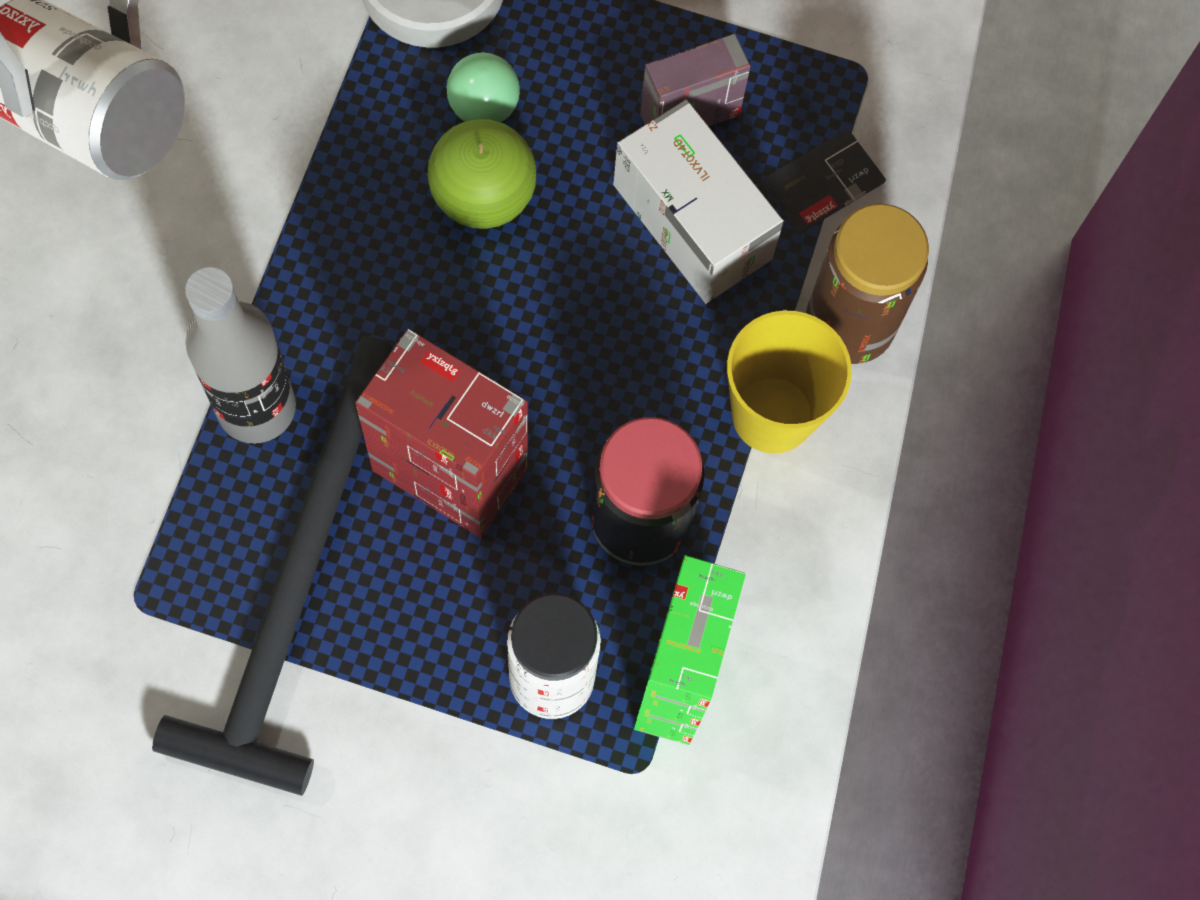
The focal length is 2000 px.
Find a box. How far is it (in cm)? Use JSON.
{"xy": [698, 81], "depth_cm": 150.3}
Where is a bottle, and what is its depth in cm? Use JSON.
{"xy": [237, 360], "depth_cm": 134.5}
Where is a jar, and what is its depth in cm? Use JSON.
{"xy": [646, 491], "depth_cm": 135.0}
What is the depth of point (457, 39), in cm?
158.8
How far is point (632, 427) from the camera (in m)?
1.36
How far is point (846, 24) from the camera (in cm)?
161.7
